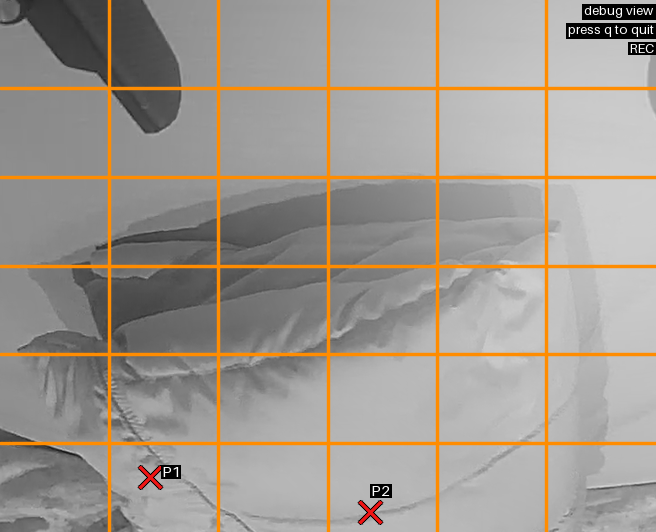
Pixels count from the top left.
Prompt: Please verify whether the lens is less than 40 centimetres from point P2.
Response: yes

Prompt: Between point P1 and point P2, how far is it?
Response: The distance is about 11.0 centimetres.

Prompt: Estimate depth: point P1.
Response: It's 25.6 centimetres away.

